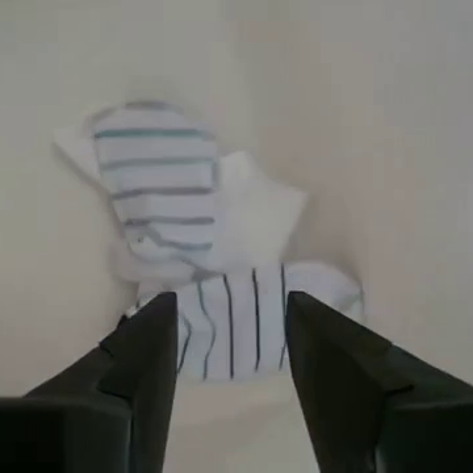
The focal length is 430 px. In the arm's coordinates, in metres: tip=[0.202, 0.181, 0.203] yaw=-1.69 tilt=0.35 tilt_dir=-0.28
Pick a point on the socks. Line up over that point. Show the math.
Socks: at (191, 250)
Where the gripper would land: (186, 260)
Offset right in the picture ≈ 0.003 m
Offset up in the picture ≈ 0.007 m
Picture right, in the arm's axes = (cos(yaw), sin(yaw)) = (cos(-1.69), sin(-1.69)) = (-0.119, -0.993)
Picture up, in the arm's axes = (-sin(yaw), cos(yaw)) = (0.993, -0.119)
Move = offset right · picture right + offset up · picture up = 0.003 · (-0.119, -0.993) + 0.007 · (0.993, -0.119) = (0.007, -0.004) m
Goal = tip + move = (0.202, 0.181) + (0.007, -0.004) = (0.209, 0.177) m
Distance to move = √(0.007² + (-0.004)²) = 0.008 m
Already lined up (within 0.02 m)? 0.008 < 0.02, so yes
